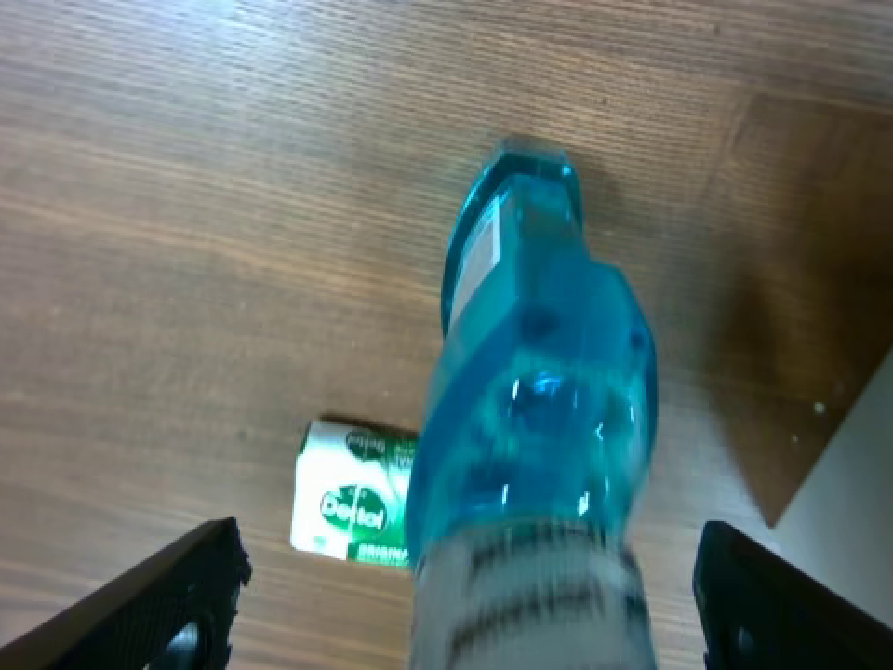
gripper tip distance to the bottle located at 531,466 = 21 millimetres
